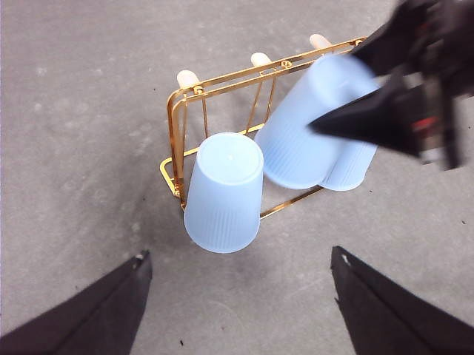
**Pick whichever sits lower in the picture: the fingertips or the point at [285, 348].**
the point at [285, 348]

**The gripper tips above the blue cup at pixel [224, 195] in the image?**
no

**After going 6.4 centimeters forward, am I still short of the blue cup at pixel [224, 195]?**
yes

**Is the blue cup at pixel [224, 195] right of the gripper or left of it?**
left

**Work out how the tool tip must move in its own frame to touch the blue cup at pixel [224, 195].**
1.6 centimeters left / 4.0 centimeters down / 15.0 centimeters forward

